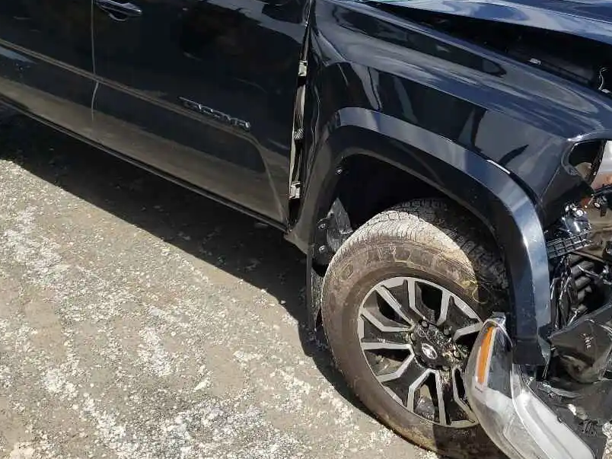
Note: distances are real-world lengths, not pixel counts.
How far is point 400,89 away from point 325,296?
753 mm

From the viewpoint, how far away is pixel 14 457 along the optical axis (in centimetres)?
296

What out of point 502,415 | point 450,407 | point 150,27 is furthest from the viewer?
point 150,27

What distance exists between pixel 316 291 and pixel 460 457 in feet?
2.36

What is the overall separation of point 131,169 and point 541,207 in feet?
11.2

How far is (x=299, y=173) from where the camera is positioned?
310cm

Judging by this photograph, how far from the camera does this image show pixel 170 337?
11.8ft

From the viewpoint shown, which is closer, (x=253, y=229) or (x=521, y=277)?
(x=521, y=277)

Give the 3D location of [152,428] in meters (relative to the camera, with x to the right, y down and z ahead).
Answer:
(-0.49, 0.65, 3.08)

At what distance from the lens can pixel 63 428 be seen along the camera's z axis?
309 cm

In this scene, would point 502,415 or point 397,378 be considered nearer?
point 502,415

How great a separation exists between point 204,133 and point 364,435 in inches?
48.6

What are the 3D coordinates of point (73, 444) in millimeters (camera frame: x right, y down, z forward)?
(-729, 675, 3012)

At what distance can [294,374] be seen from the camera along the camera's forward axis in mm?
3361

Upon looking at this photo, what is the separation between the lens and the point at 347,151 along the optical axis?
2.78 meters

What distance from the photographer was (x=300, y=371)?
3381mm

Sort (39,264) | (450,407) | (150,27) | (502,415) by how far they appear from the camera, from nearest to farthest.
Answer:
(502,415), (450,407), (150,27), (39,264)

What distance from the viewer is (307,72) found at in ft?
9.70

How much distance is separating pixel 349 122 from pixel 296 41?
41 centimetres

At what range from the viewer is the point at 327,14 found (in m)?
2.90

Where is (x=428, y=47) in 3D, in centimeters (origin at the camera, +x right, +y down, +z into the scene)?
(37, -55, 265)

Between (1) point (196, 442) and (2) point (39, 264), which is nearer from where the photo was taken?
(1) point (196, 442)

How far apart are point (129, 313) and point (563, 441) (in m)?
2.00
